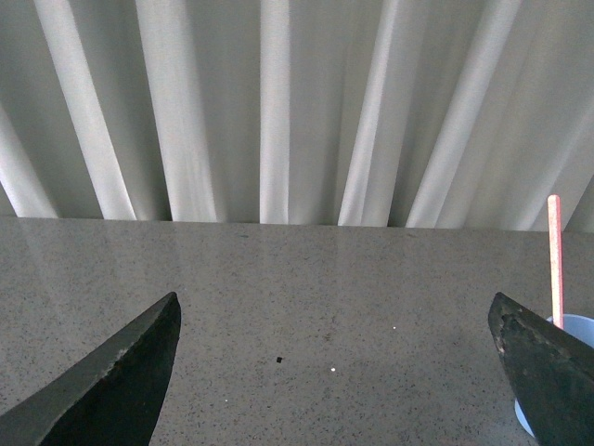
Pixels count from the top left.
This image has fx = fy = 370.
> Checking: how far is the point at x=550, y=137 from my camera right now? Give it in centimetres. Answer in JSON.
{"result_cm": 56.7}
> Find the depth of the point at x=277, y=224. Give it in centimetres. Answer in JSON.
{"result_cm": 65.8}
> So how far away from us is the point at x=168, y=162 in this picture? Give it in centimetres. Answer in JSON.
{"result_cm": 58.8}
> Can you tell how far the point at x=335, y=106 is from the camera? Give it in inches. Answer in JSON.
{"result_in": 21.9}
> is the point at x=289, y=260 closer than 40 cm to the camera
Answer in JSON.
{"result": false}
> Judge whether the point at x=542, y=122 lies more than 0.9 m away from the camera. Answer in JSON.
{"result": false}
